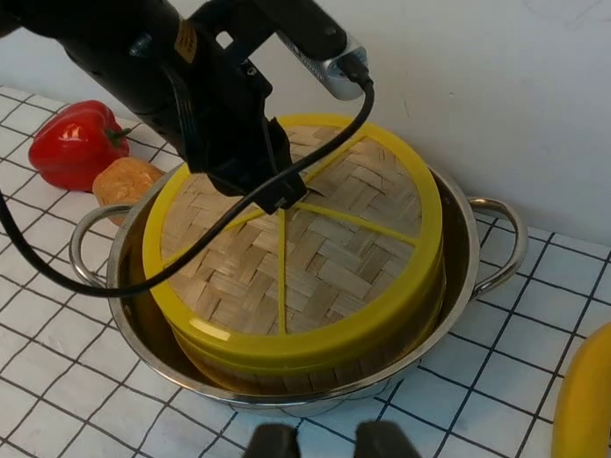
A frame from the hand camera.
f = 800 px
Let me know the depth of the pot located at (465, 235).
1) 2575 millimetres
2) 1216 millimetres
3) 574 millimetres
3
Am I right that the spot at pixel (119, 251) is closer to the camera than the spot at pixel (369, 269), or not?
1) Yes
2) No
2
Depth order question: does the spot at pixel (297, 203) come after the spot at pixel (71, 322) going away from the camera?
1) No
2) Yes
1
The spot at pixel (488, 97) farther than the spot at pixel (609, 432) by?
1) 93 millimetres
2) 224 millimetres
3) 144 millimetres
1
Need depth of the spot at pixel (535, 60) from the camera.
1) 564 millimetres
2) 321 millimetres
1
